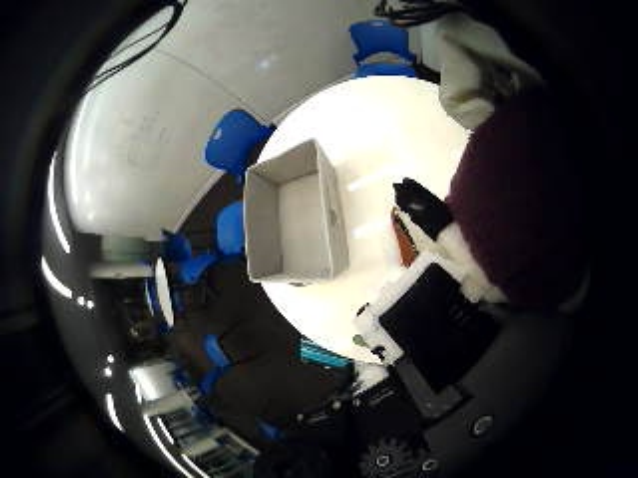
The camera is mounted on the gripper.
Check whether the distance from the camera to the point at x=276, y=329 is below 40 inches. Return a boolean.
False

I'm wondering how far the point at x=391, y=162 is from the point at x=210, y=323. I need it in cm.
roughly 329.1 centimeters

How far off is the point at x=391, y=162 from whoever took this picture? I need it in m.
0.390 meters or so.

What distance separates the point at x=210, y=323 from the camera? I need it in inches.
Roughly 82.6 inches.

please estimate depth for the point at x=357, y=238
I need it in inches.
Close to 16.7 inches.

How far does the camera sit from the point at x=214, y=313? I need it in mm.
About 2051 millimeters from the camera.

